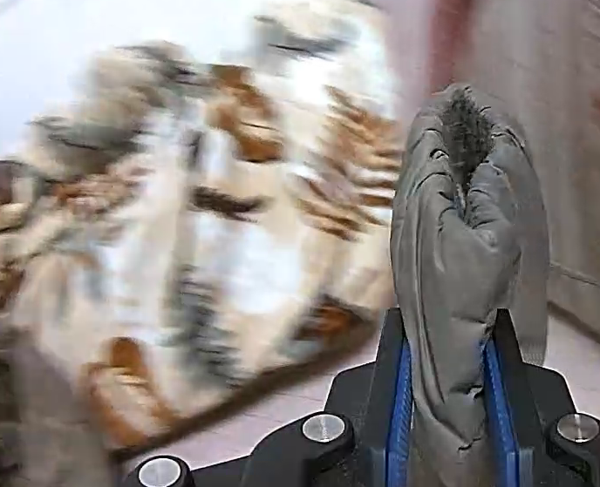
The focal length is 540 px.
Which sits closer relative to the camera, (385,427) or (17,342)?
(385,427)

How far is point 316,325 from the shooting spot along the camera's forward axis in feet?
1.656

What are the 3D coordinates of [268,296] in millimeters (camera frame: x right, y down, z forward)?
(-32, 51, 519)

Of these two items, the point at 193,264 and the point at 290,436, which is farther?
the point at 193,264

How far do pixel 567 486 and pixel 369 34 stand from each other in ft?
1.738

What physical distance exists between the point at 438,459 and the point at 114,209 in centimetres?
56.6

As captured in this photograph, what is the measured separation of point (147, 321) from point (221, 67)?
12.63 inches

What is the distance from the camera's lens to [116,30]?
0.697 m

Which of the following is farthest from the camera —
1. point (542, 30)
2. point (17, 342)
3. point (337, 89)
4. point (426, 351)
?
point (337, 89)

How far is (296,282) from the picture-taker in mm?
517

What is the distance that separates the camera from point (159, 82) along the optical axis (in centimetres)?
61.8

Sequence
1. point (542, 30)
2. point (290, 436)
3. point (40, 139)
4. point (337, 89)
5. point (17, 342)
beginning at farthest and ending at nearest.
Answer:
1. point (40, 139)
2. point (337, 89)
3. point (17, 342)
4. point (542, 30)
5. point (290, 436)

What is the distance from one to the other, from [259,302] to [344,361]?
116 mm

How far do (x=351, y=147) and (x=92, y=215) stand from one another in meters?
0.317

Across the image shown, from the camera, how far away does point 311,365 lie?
1.887 feet

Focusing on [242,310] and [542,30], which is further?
[242,310]

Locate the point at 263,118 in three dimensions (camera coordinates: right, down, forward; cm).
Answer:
(-4.4, -13.8, 59.3)

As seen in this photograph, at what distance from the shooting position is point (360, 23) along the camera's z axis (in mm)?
533

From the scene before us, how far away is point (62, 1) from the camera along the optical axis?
0.663 meters

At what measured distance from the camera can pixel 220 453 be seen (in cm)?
52.9

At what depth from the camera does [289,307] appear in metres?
0.511

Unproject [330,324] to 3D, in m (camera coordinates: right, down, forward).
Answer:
(0.027, 0.076, 0.503)

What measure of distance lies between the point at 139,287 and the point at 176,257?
0.051 m
